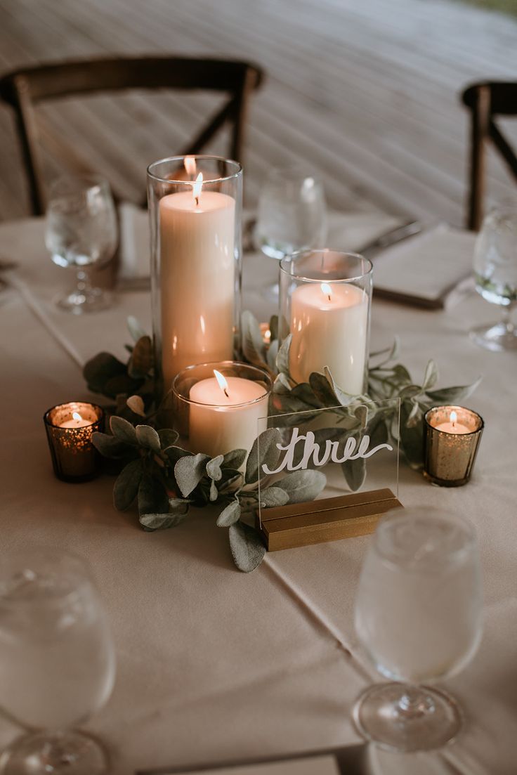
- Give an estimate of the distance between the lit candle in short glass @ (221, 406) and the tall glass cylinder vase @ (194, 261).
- Approx. 5.8 inches.
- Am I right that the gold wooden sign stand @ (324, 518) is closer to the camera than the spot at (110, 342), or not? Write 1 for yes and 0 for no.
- 1
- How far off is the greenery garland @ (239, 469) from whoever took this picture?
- Approx. 43.4 inches.
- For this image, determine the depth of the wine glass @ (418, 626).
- Approx. 33.8 inches.
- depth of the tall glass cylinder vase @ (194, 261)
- Approx. 45.8 inches.
